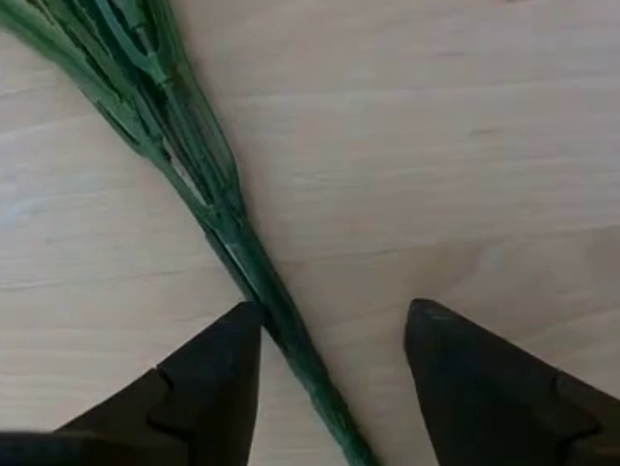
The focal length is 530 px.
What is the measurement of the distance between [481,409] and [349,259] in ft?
0.119

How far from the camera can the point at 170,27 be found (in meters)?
0.105

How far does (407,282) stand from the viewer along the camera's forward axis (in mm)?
99

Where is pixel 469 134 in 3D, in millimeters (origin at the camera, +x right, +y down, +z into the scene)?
(29, -18, 99)

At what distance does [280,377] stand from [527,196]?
5.6 cm

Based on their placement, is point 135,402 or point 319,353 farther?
point 319,353

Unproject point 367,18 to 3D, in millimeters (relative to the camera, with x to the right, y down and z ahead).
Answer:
(11, -40, 101)

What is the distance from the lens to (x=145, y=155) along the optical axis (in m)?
0.105

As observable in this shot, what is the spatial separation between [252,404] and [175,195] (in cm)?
4.3

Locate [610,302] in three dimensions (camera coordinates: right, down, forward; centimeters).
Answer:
(5.2, 1.2, 9.6)

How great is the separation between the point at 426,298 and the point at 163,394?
0.173ft

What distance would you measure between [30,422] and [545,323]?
0.102 metres

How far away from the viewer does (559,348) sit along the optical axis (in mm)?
96

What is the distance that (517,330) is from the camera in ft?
0.318

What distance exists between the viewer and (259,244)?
4.01 inches

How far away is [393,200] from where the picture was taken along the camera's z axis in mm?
100

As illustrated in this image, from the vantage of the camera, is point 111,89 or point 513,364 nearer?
point 513,364

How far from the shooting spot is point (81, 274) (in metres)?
0.106

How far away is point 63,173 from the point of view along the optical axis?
10.7 centimetres

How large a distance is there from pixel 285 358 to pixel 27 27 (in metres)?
0.087
